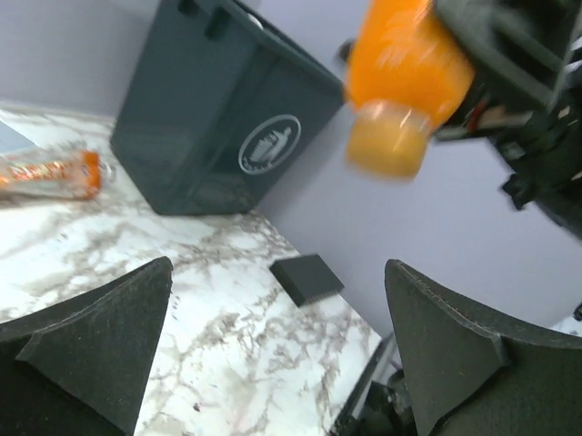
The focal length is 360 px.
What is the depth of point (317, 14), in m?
0.787
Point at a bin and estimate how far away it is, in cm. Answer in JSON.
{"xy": [227, 100], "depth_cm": 50.0}
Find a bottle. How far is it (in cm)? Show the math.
Location: (411, 74)
Edges: (348, 65), (456, 109)
Size in pixels = sqrt((456 - 348)**2 + (109 - 65)**2) = 117 px
Real size ~ 5.9 cm
Distance from the camera = focal length * real size / size in pixels = 360 * 5.9 / 117 = 18.2 cm
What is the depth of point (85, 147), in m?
0.633
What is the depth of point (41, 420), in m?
0.073
